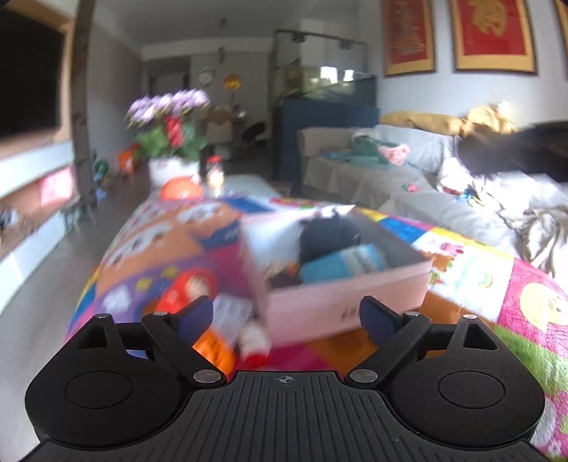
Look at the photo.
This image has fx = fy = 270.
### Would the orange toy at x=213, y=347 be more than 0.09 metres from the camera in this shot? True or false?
True

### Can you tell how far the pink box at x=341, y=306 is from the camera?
25.3 centimetres

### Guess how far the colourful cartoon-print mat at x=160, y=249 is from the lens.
40.2 centimetres

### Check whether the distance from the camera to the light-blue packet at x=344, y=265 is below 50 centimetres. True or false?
True

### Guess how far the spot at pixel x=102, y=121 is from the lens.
275.2 centimetres

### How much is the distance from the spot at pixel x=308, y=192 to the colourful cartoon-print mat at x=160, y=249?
176.0 centimetres

